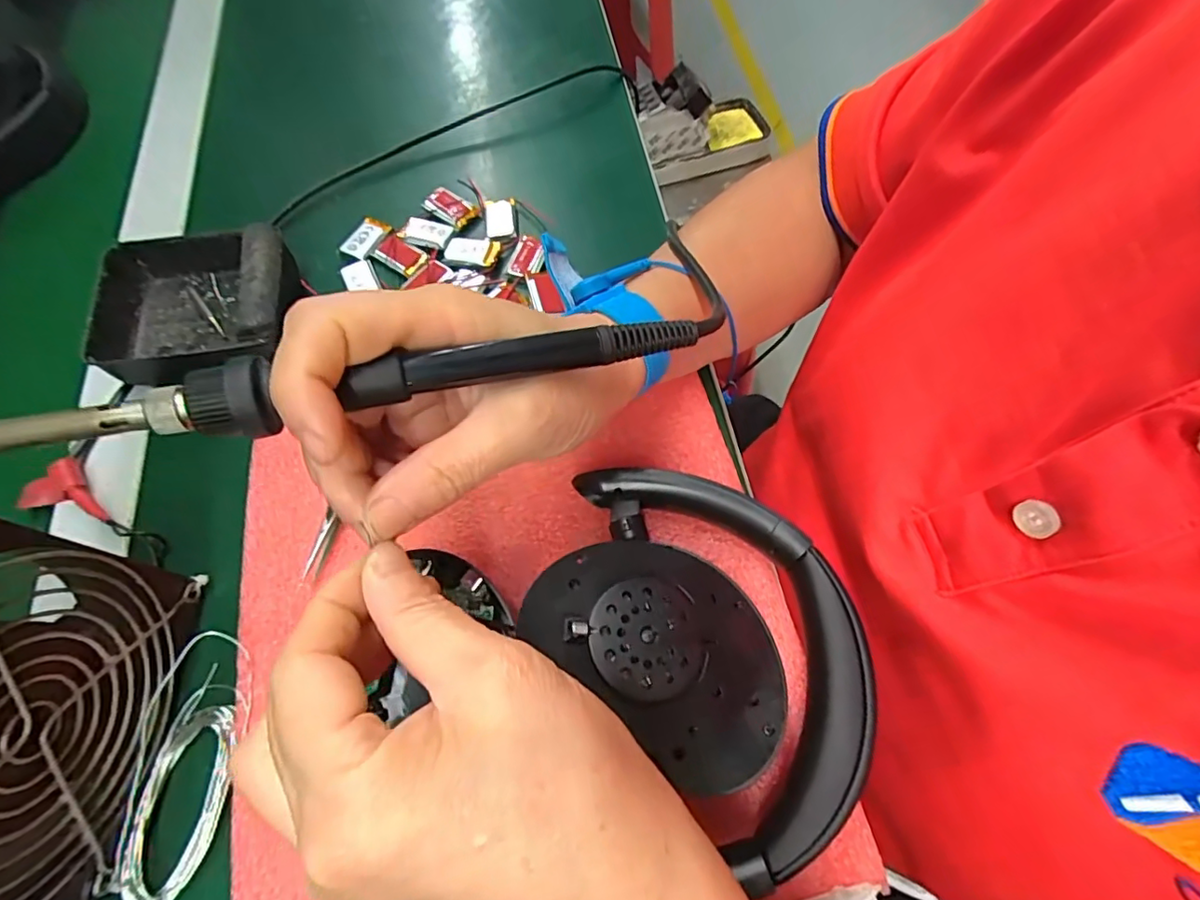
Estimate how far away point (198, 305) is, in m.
0.287
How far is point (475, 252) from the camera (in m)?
0.332
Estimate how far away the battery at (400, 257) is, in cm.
33.5
